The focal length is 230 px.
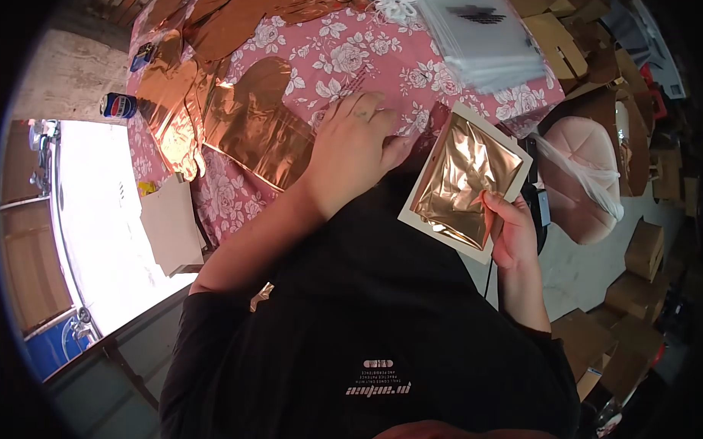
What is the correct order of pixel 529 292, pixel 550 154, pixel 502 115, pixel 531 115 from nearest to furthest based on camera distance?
pixel 529 292 < pixel 502 115 < pixel 531 115 < pixel 550 154

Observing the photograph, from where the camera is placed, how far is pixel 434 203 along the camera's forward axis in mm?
297

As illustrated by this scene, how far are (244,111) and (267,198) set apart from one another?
0.532 ft

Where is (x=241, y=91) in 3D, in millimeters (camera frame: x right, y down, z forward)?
(-201, -227, 341)

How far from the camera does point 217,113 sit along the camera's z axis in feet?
1.141

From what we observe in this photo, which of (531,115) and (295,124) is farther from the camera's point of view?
(531,115)

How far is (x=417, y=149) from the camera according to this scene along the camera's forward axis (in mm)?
327

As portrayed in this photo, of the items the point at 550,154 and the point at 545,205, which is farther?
the point at 545,205

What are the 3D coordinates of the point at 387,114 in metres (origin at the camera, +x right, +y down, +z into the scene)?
(0.045, -0.132, 0.273)

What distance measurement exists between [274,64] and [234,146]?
163 millimetres

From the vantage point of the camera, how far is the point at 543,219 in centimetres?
59.6

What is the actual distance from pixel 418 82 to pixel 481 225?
243mm

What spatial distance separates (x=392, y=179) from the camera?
328mm

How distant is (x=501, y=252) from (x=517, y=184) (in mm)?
108

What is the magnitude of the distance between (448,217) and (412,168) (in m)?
0.090

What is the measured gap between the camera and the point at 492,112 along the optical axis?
1.014 feet

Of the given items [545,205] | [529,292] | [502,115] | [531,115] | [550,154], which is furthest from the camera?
[545,205]

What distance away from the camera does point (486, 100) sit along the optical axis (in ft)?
1.007

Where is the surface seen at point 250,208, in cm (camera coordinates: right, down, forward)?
(-17.6, -1.8, 37.9)

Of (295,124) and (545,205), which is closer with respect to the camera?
(295,124)

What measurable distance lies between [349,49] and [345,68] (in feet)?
0.127

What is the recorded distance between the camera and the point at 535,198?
24.30 inches

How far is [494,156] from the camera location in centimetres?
27.9
